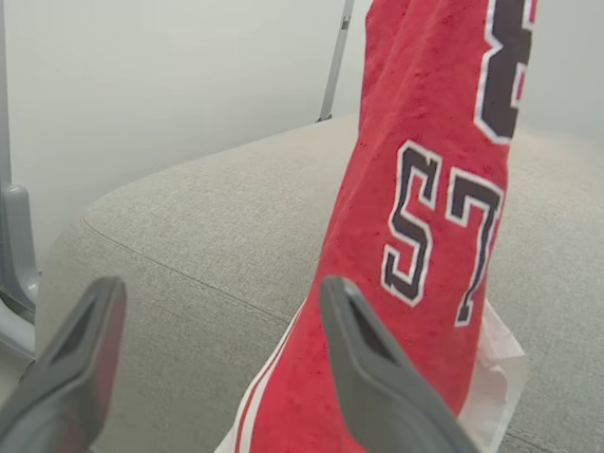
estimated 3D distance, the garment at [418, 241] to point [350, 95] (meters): 1.361
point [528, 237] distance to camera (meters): 0.494
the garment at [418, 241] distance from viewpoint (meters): 0.220
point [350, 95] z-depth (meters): 1.524
